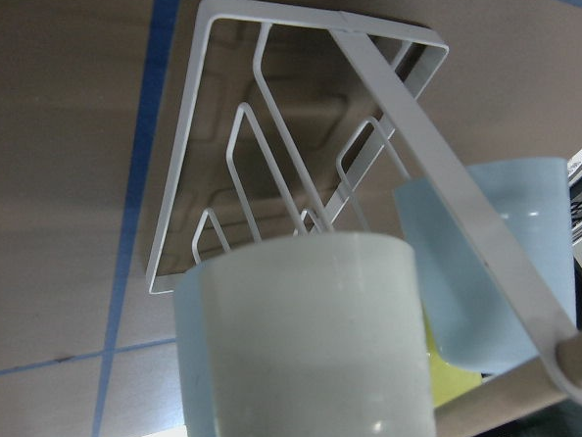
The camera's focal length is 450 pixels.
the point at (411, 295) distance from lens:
13.0 cm
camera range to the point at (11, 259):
27.3 cm
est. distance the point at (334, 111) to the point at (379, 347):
17.5 cm
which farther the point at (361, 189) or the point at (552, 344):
the point at (361, 189)
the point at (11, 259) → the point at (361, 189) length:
23.9 cm
